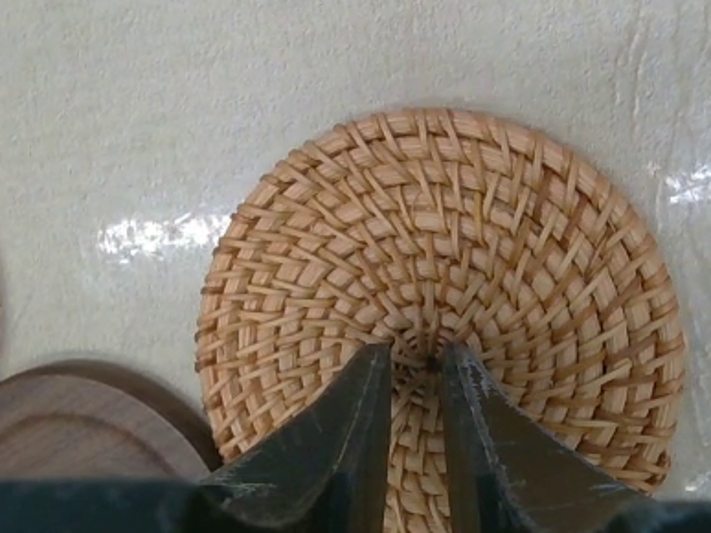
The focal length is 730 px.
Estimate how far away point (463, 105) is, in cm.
15.2
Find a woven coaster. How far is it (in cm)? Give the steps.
Position in the image: (416, 230)
Edges: (220, 446), (647, 232)
Size in the image = sqrt((647 - 220)**2 + (446 - 232)**2) = 478 px
True size ~ 10.6 cm
Distance = focal length * true size / size in the image = 730 * 10.6 / 478 = 16.2 cm
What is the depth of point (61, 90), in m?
0.172
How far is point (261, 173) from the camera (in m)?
0.164
